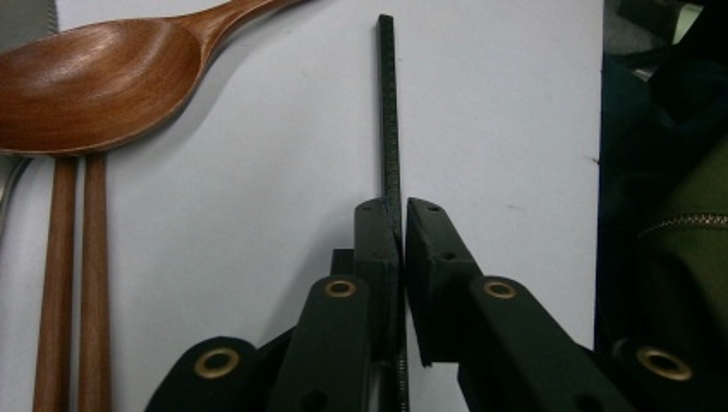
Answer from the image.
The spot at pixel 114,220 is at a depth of 105 millimeters.
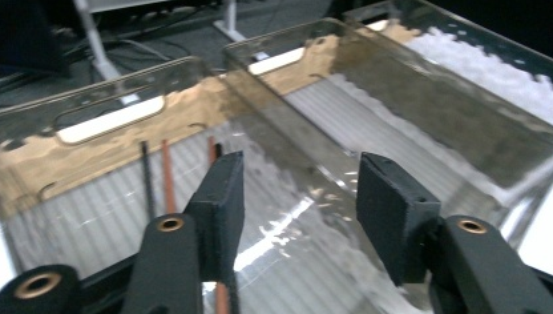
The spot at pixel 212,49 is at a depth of 1626 millimeters.
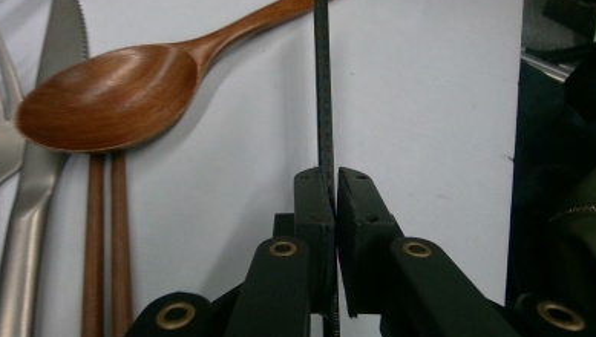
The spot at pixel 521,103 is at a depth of 251 millimeters.
